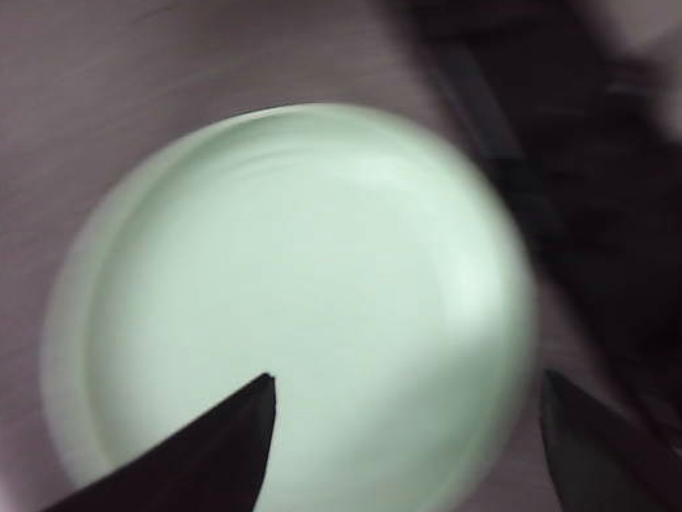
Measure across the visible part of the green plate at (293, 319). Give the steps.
True size: about 23.3 cm
Edge pixels: (84, 225), (509, 433)
Apparent size = sqrt((509 - 84)^2 + (433 - 225)^2) = 473 px
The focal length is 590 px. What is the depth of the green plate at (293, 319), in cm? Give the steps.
Distance from the camera = focal length * true size / apparent size = 590 * 23.3 / 473 = 29.1 cm
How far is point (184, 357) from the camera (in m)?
0.271
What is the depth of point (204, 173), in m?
0.288
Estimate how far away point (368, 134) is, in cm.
30.4
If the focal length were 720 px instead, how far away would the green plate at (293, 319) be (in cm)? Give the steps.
Distance from the camera = focal length * true size / apparent size = 720 * 23.3 / 473 = 35.5 cm
